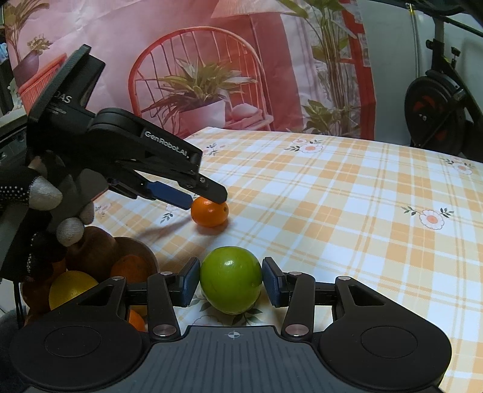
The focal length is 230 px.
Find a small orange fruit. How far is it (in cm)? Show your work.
Position in the image: (207, 213)
Edge pixels: (190, 208), (227, 217)
Size in the image = √((227 - 190)² + (217 - 208)²) = 38 px
Real size ≈ 4.0 cm
Depth = focal length × real size / size in the image = 230 × 4.0 / 38 = 24.2 cm
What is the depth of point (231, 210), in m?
0.265
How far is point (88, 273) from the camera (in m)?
0.176
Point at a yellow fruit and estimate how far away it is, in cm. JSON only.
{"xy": [72, 283], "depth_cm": 14.5}
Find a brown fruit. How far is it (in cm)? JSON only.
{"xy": [94, 254], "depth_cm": 18.2}
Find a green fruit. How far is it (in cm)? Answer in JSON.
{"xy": [230, 273], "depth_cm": 12.2}
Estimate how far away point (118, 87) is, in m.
0.503
